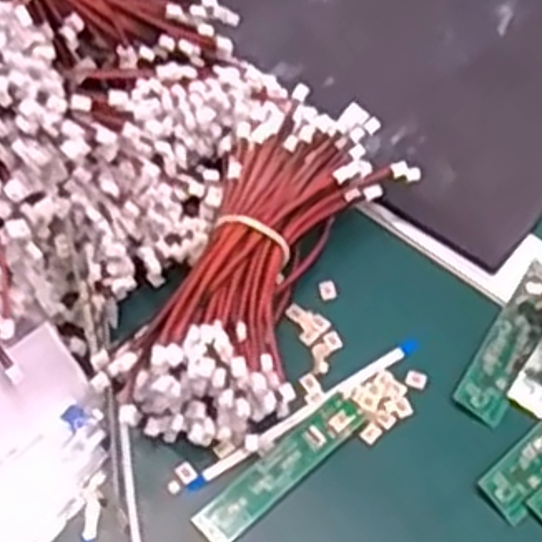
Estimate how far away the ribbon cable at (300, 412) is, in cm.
44.9
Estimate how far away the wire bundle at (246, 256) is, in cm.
46.0
